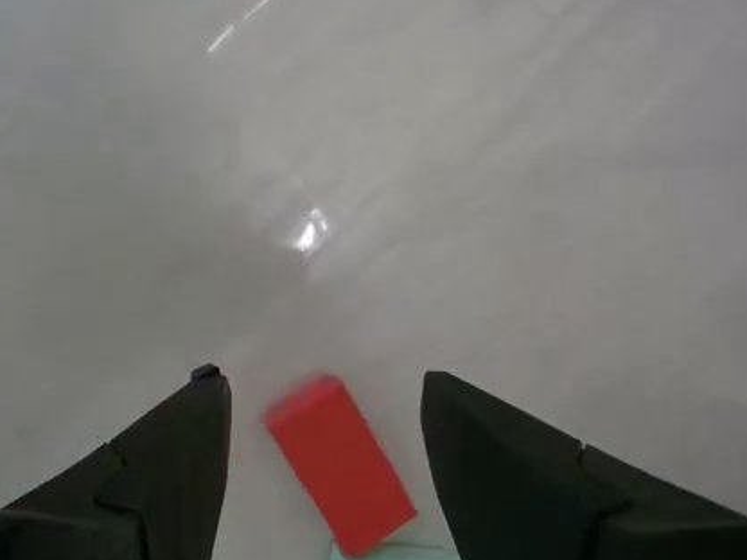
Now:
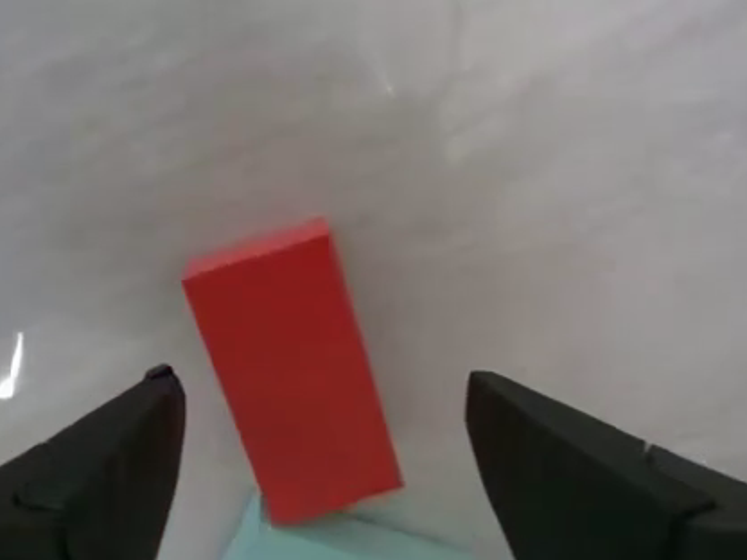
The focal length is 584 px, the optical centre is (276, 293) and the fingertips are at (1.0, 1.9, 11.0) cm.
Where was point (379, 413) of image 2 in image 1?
[394, 475]
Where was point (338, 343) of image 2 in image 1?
[364, 441]
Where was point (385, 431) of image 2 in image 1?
[399, 484]
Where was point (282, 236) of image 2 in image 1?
[314, 389]
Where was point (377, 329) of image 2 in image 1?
[379, 426]
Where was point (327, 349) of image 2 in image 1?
[359, 446]
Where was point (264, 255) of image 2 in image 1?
[315, 403]
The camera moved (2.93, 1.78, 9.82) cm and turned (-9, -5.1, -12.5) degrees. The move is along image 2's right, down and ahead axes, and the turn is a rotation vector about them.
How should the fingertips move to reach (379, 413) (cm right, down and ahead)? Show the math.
Match in image 1: (394, 475)
Lens distortion: small
Corrected for the turn = (394, 475) rotated by (9, 5.1, 12.5) degrees = (411, 407)
Disparity in x = 411 - 379 = 32 px
Pixels from centre = 411 - 276 = 135 px
Depth = (focal length · move right - pixels from centre · move ahead) / disparity = (584 · 2.93 - 135 · 9.82) / 32 = (1711.12 - 1325.7) / 32 = 385.42 / 32 = 12.0 cm
Right of the camera = (x - centre x) · depth / focal length = (379 - 276) · 12.0 / 584 = 2.1 cm
Down from the camera = (y - centre y) · depth / focal length = (413 - 293) · 12.0 / 584 = 2.5 cm
Offset = (right, down, depth) - fingertips = (2.1, 2.5, 12.0) - (1.0, 1.9, 11.0) = (1.1, 0.6, 1.0) cm
If I closed now, would that point be between the fingertips? maybe
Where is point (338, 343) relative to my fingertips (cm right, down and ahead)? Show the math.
Match in image 1: (364, 441)
Lens distortion: small
Corrected for the turn = (364, 441) rotated by (9, 5.1, 12.5) degrees = (390, 369)
Disparity in x = 390 - 338 = 52 px
Pixels from centre = 390 - 276 = 114 px
Depth = (focal length · move right - pixels from centre · move ahead) / disparity = (584 · 2.93 - 114 · 9.82) / 52 = (1711.12 - 1119.48) / 52 = 591.64 / 52 = 11.4 cm
Right of the camera = (x - centre x) · depth / focal length = (338 - 276) · 11.4 / 584 = 1.2 cm
Down from the camera = (y - centre y) · depth / focal length = (343 - 293) · 11.4 / 584 = 1.0 cm
Offset = (right, down, depth) - fingertips = (1.2, 1.0, 11.4) - (1.0, 1.9, 11.0) = (0.2, -0.9, 0.4) cm
If I closed now, would that point be between the fingertips? maybe
